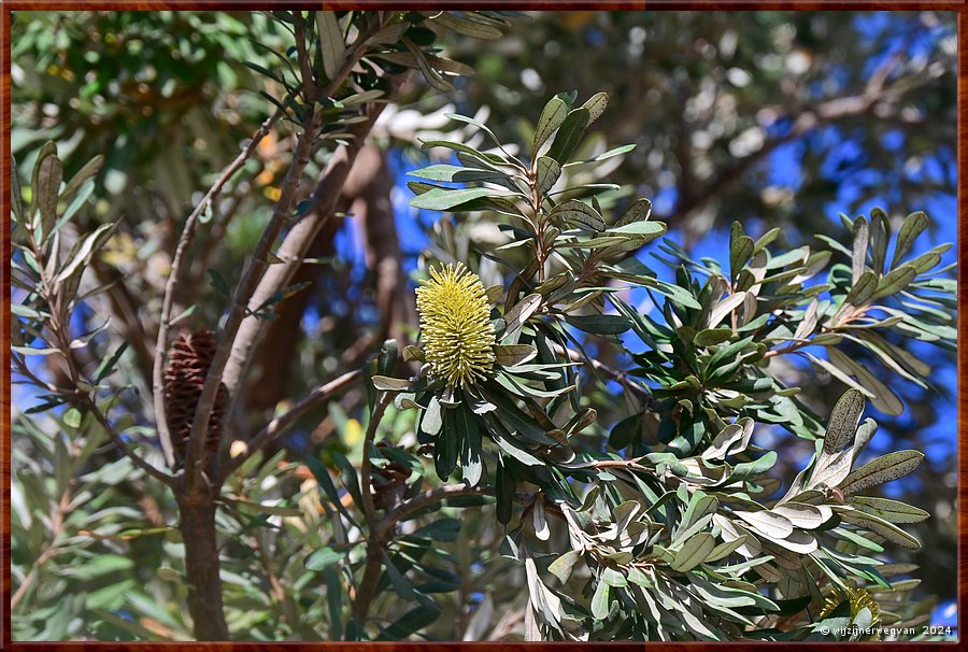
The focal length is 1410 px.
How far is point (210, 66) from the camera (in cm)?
181.7
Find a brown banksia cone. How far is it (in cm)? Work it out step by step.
Location: (190, 391)
Endpoints: (190, 334), (204, 467)
Span in the image = √((204 − 190)² + (467 − 334)²) = 134 px
Actual span ≈ 12.5 cm
Distance = focal length × actual span / span in the image = 1410 × 12.5 / 134 = 131.5 cm
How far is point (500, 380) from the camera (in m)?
1.073
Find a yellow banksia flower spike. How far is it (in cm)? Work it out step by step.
Location: (456, 325)
Endpoints: (446, 266), (465, 385)
Span in the image = √((465 − 446)² + (385 − 266)²) = 121 px
Actual span ≈ 9.2 cm
Distance = focal length × actual span / span in the image = 1410 × 9.2 / 121 = 107.2 cm
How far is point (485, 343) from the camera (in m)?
1.068
